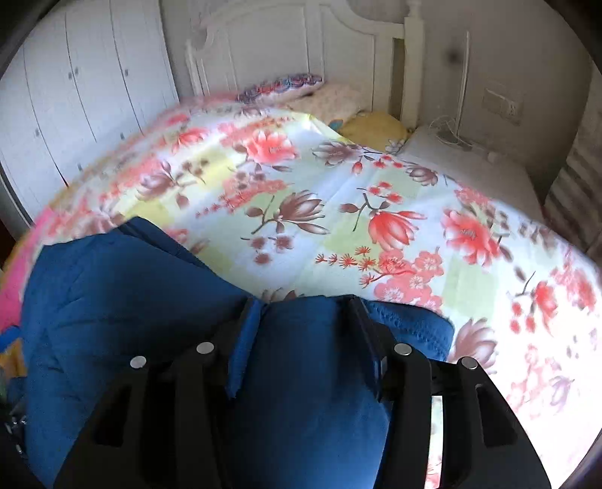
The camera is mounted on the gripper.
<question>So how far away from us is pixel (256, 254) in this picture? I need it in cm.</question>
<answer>21.0 centimetres.</answer>
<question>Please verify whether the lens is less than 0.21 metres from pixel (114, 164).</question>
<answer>No.</answer>
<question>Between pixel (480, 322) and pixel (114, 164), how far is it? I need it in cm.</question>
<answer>54.8 centimetres.</answer>
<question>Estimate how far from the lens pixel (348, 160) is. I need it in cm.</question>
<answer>30.1 centimetres.</answer>
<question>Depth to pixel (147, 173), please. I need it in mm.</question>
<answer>258 millimetres.</answer>
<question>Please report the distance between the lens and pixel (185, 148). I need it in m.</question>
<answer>0.289 metres.</answer>
